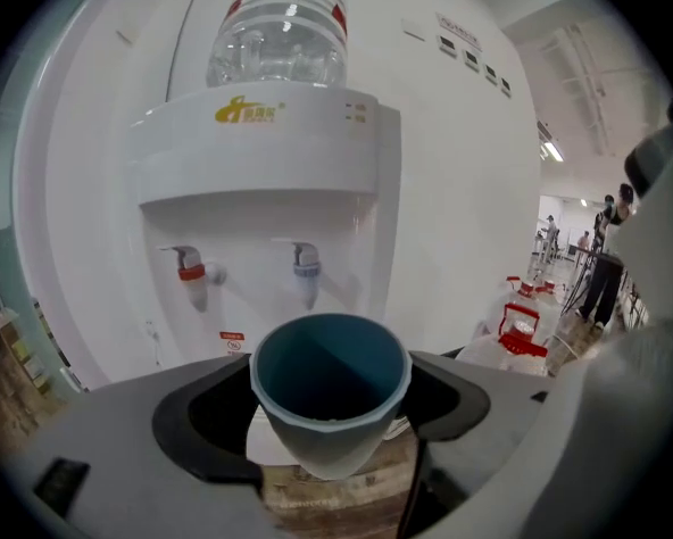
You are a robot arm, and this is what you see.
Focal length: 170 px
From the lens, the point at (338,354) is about 10 cm away.
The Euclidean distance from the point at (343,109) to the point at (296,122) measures 5 cm.
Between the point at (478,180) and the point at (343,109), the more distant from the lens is the point at (478,180).
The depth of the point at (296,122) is 12 cm.
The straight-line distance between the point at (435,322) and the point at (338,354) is 70 cm.
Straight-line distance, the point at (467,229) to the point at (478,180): 19 cm.
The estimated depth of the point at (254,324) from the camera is 21 cm.
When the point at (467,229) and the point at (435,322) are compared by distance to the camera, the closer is the point at (467,229).
